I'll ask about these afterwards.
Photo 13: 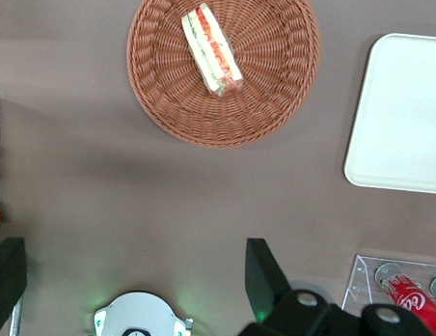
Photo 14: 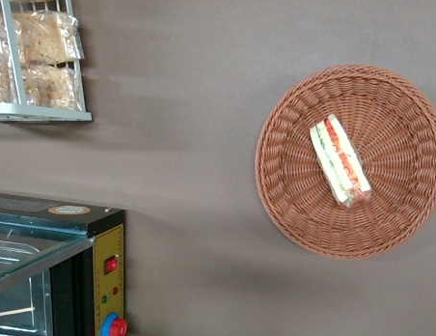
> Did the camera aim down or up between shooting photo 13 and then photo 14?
Up.
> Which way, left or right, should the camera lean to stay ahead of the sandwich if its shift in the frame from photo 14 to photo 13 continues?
Left.
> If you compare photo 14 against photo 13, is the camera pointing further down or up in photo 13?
Down.
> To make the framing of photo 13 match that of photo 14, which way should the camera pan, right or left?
Left.
